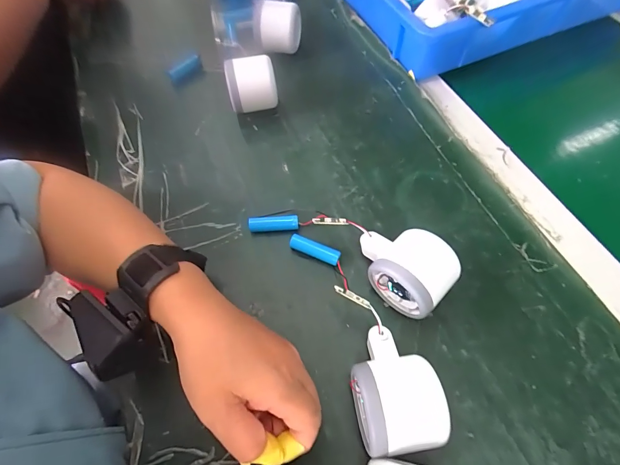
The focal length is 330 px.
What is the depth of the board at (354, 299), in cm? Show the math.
Edges: (334, 286), (371, 307)
Real span ≈ 3.3 cm
Span in the image = √((371 − 334)² + (307 − 286)²) = 43 px
Depth = focal length × real span / span in the image = 330 × 3.3 / 43 = 25.3 cm
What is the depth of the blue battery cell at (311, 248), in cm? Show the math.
Edges: (290, 239), (338, 259)
Real span ≈ 5.1 cm
Span in the image = √((338 − 290)² + (259 − 239)²) = 52 px
Depth = focal length × real span / span in the image = 330 × 5.1 / 52 = 32.4 cm
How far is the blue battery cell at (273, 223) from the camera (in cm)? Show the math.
Edges: (248, 225), (298, 222)
Real span ≈ 5.1 cm
Span in the image = √((298 − 248)² + (225 − 222)²) = 50 px
Depth = focal length × real span / span in the image = 330 × 5.1 / 50 = 33.7 cm
